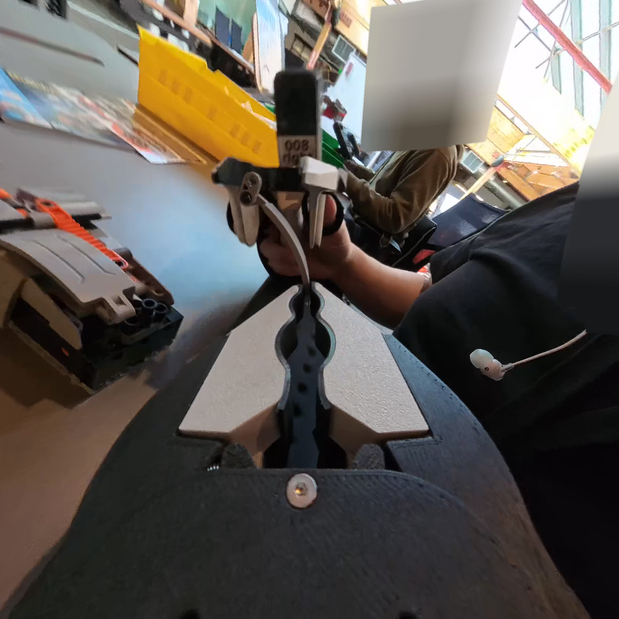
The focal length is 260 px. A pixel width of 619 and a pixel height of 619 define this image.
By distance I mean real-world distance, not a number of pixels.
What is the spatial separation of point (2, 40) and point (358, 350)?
63.6 centimetres

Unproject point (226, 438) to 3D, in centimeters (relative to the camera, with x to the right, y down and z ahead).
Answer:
(-2.0, 3.2, 6.4)

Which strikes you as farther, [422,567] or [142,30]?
[142,30]

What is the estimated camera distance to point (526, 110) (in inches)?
178.01

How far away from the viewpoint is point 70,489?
0.379ft

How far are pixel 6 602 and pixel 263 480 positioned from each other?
0.406ft

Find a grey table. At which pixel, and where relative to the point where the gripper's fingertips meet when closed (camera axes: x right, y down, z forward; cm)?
[174, 214], offset (-15.6, -9.5, 14.8)

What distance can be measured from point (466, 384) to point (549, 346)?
0.058 metres

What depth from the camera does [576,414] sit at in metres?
0.148

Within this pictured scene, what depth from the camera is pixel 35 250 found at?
0.111 m

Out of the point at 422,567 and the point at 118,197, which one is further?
the point at 118,197

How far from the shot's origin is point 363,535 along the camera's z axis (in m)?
0.044

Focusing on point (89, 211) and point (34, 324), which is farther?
point (89, 211)

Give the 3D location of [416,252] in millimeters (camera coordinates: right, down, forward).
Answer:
(498, -268, 1214)

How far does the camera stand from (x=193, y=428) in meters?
0.065

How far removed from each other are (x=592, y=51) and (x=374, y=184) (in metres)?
6.682

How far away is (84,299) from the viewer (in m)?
0.109

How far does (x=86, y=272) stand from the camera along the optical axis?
0.381 ft
